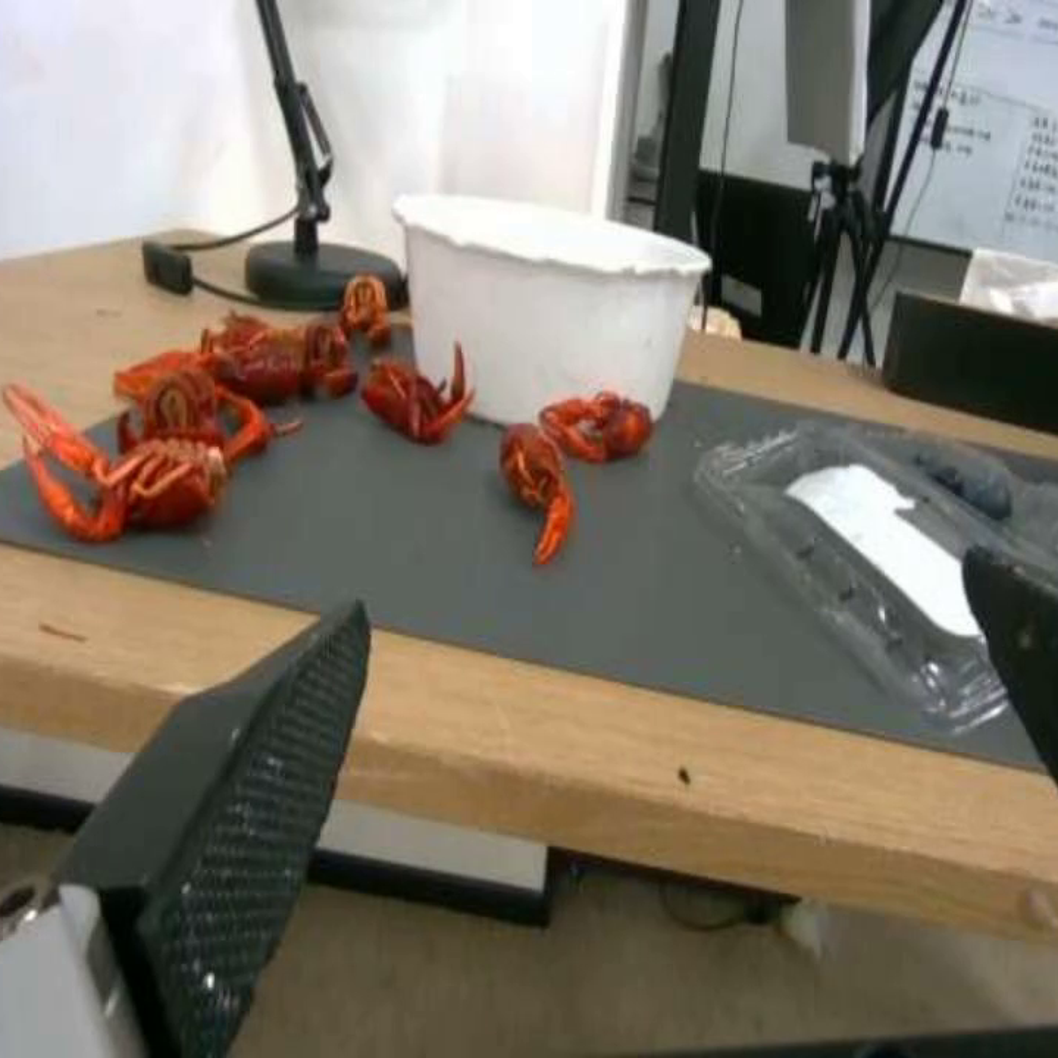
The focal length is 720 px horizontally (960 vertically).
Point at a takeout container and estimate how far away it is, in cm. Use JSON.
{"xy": [560, 303], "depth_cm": 42.7}
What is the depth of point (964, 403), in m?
0.719
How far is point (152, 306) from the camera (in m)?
0.574
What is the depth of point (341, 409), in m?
0.447
